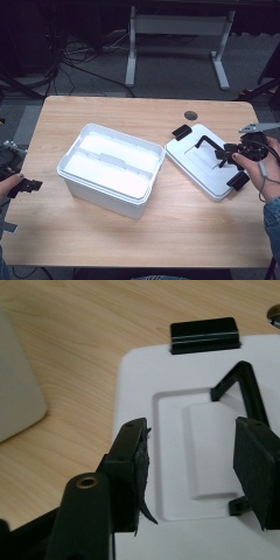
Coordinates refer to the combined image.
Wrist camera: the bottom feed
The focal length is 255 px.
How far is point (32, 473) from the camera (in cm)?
22.9
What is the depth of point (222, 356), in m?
0.245
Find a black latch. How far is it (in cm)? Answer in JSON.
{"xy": [203, 335], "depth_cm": 24.4}
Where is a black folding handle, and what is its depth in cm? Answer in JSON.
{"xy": [251, 387], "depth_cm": 17.6}
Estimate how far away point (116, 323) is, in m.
0.319
